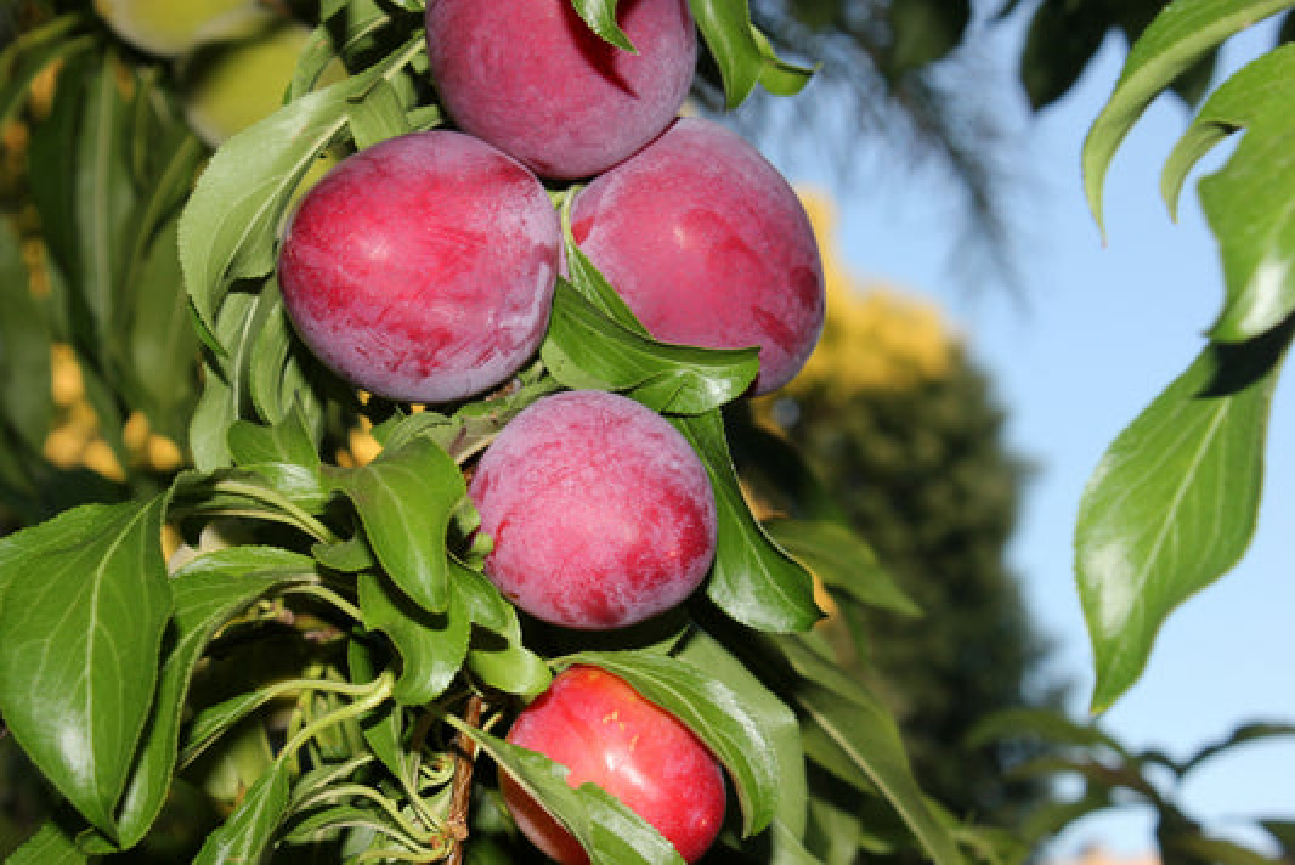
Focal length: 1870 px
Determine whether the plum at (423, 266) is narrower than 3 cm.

no

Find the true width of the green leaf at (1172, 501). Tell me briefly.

Side to side, the width of the green leaf at (1172, 501) is about 3.1 cm.

